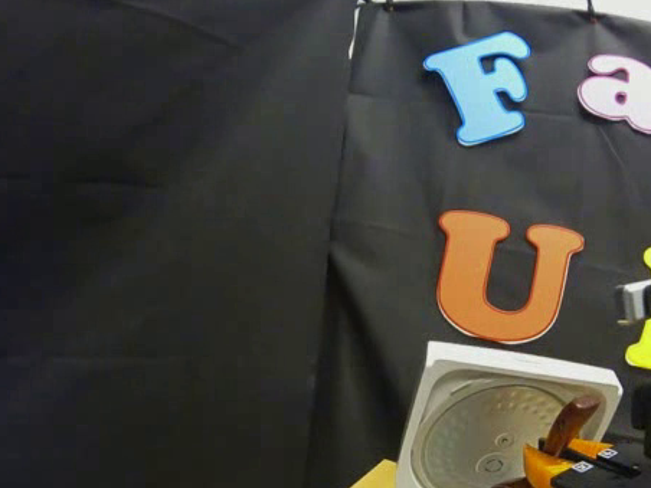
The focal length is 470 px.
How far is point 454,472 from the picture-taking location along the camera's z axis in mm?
419

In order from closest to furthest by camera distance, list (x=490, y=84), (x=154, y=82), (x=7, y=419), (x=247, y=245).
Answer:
(x=7, y=419) → (x=154, y=82) → (x=247, y=245) → (x=490, y=84)

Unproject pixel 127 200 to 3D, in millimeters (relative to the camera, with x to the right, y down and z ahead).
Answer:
(-303, -86, 665)

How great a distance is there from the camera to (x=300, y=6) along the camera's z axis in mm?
936

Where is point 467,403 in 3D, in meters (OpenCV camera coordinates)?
(0.140, 0.173, 0.407)

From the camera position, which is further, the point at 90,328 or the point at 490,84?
the point at 490,84

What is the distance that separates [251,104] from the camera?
850 mm

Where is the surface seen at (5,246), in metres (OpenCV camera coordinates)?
(-0.433, -0.018, 0.518)

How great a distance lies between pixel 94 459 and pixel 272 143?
0.732 metres

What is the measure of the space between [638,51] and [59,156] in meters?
1.200

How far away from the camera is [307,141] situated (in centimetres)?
97.2

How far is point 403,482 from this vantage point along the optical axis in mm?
417

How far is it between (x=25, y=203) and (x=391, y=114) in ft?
2.654

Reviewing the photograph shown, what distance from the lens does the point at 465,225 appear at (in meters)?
0.954

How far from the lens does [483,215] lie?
0.941 m

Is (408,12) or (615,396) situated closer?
(615,396)

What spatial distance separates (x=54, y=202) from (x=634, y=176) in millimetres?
1061

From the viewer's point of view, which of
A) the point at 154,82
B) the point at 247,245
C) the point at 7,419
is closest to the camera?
the point at 7,419

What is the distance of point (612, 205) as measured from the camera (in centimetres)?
82.8

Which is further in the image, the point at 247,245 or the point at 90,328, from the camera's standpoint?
the point at 247,245

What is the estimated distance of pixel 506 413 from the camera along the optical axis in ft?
1.323

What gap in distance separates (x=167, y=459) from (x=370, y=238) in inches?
26.27

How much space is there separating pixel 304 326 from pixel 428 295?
0.277 metres
